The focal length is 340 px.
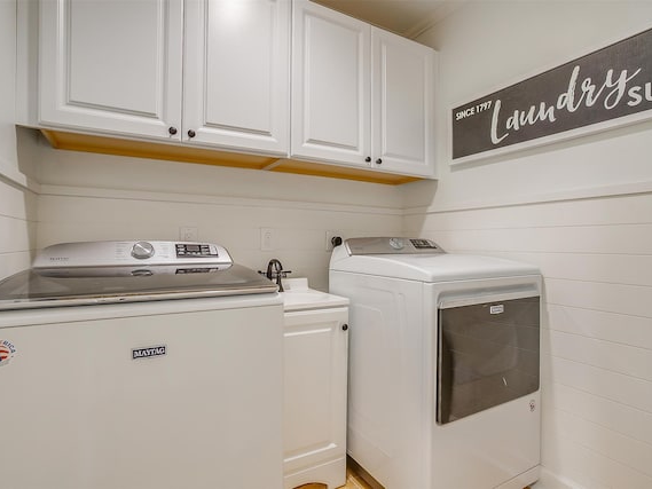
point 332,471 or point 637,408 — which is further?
point 332,471

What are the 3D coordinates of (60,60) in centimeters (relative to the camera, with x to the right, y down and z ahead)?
(-94, -65, 119)

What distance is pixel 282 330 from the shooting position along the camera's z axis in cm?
117

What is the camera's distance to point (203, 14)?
1.41 metres

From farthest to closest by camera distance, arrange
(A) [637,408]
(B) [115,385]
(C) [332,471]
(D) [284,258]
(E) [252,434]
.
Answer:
(D) [284,258] → (C) [332,471] → (A) [637,408] → (E) [252,434] → (B) [115,385]

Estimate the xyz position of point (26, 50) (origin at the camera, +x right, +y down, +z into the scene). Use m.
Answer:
(-1.07, -0.69, 1.19)

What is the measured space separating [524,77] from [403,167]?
708mm

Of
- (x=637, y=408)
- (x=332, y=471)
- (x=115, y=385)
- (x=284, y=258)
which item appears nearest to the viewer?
(x=115, y=385)

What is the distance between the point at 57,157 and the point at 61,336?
1.02m

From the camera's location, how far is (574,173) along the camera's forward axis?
1.54m

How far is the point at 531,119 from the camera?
1.68 meters

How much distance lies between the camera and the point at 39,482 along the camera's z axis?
2.75ft

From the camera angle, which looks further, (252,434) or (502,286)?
(502,286)

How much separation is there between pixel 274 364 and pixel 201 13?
56.2 inches

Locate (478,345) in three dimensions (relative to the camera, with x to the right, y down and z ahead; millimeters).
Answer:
(629, 417, 1433)

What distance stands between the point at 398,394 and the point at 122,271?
1.20 m

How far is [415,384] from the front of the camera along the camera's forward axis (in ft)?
4.45

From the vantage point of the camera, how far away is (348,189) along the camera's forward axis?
223 cm

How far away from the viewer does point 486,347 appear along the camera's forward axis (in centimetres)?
145

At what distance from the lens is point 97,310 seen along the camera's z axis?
90 centimetres

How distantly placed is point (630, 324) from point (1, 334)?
2048 millimetres

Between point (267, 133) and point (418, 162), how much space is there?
960 mm
